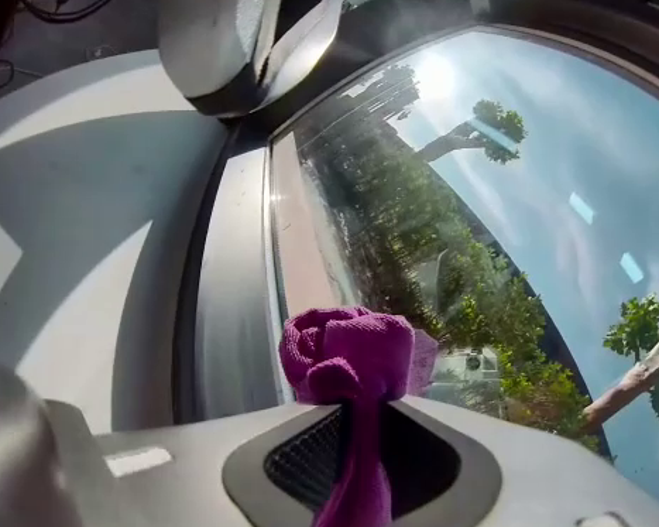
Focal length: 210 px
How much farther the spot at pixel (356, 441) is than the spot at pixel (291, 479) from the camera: 2.9cm.
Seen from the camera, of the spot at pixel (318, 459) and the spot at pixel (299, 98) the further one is the spot at pixel (299, 98).
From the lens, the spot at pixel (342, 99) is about 45.8cm away.
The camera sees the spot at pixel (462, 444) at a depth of 4.5cm.
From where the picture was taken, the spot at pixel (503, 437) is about 4.1cm away.
